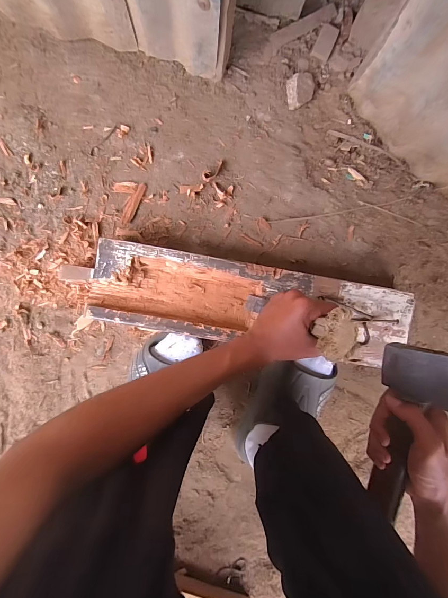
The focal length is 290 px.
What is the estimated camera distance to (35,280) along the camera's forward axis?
1.712 ft

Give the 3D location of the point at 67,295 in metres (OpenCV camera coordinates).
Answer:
(-0.280, -0.007, 0.528)

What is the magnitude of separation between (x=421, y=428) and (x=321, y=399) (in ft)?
0.586

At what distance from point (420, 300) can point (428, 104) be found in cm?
32.8

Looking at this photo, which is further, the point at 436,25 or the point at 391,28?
the point at 391,28

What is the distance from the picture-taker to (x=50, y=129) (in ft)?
1.625

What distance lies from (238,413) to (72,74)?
2.160 feet

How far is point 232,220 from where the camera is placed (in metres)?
0.529

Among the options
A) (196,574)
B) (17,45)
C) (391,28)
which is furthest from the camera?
(196,574)

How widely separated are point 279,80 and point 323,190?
0.205 m

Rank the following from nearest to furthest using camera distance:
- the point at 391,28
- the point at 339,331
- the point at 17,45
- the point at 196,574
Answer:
the point at 339,331
the point at 391,28
the point at 17,45
the point at 196,574

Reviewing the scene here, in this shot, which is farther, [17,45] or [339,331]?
[17,45]

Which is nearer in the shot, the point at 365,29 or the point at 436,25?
the point at 436,25

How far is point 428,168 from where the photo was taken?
1.739 feet

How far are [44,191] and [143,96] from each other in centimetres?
23.6

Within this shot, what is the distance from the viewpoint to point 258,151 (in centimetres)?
52.4

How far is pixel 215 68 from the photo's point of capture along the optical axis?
46.8 centimetres

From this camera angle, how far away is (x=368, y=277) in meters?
0.552

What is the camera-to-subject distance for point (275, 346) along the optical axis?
375 mm

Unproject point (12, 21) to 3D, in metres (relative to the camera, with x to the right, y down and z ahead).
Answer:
(-0.337, -0.443, 0.469)

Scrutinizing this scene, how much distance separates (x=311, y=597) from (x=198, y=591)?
31.6 centimetres

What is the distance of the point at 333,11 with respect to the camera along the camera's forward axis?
0.499 m

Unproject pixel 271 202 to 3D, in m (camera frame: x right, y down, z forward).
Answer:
(0.086, -0.175, 0.532)
